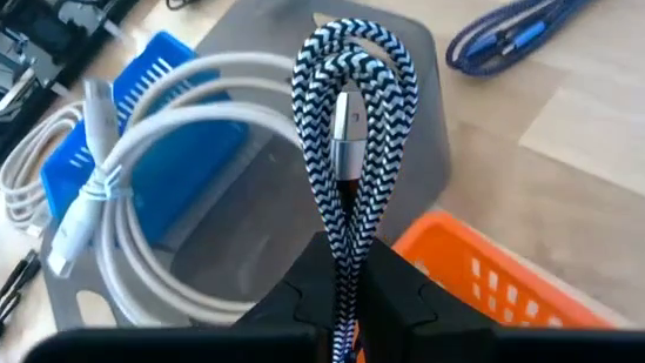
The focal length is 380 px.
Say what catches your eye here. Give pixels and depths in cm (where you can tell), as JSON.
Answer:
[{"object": "grey bin", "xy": [427, 150], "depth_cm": 21.3}, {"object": "white cable", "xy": [126, 201]}, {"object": "black-and-white braided cable", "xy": [349, 127]}]

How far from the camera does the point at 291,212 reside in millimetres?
237

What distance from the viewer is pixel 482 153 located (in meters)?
0.20

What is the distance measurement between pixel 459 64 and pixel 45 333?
36.7 cm

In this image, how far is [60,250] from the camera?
17.9cm

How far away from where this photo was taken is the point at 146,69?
314mm

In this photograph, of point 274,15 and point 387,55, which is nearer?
point 387,55

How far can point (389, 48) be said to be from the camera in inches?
3.03

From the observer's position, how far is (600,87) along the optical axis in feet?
0.61

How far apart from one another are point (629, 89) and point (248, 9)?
194 mm

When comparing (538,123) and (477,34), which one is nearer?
(538,123)

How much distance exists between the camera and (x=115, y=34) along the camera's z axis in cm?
50.1

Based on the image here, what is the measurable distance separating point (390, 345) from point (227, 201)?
0.696ft

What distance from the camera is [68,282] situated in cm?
18.9

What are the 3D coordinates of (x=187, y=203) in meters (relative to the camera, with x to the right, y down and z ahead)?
(-0.099, 0.016, 0.276)

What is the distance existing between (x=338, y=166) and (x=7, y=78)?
3.31m

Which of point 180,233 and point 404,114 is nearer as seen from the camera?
point 404,114

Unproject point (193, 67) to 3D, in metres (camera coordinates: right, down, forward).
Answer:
(-0.068, -0.059, 0.197)
